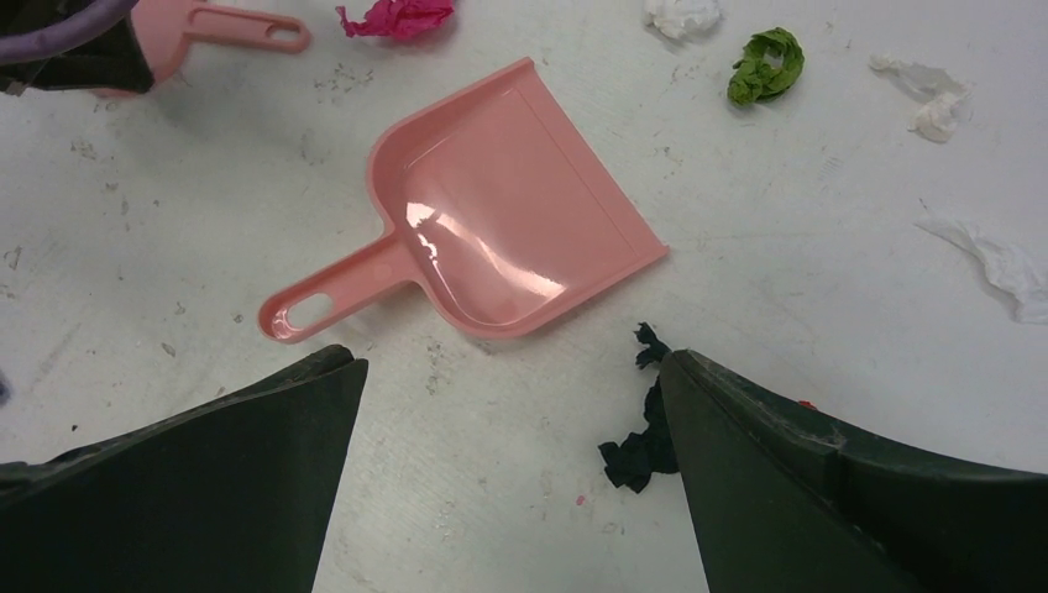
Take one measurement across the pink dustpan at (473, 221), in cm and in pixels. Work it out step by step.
True size: about 20.2 cm
Edge pixels: (274, 338), (592, 153)
Apparent size = sqrt((592 - 274)^2 + (338 - 153)^2) = 368 px
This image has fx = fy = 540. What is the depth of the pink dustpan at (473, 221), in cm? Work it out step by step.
Distance from the camera = focal length * true size / apparent size = 540 * 20.2 / 368 = 29.6 cm
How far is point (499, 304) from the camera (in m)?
0.304
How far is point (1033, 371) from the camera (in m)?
0.280
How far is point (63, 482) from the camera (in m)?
0.053
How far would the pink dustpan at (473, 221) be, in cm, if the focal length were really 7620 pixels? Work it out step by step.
Distance from the camera = focal length * true size / apparent size = 7620 * 20.2 / 368 = 418.3 cm
